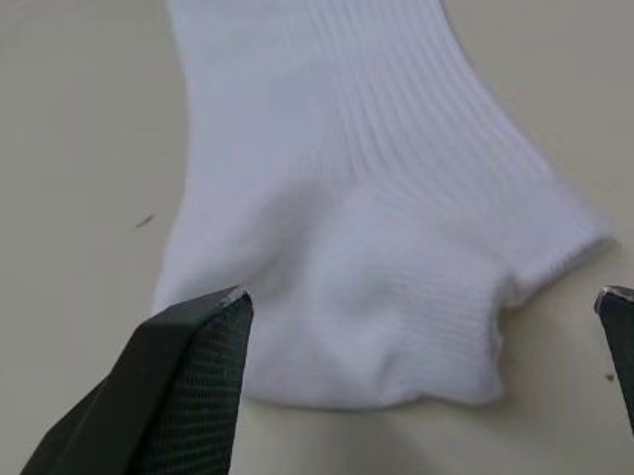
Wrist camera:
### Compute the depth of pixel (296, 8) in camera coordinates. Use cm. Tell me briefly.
The distance from the camera to pixel (296, 8) is 18.9 centimeters.

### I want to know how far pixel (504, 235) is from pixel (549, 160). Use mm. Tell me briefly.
The distance separating pixel (504, 235) and pixel (549, 160) is roughly 29 millimeters.

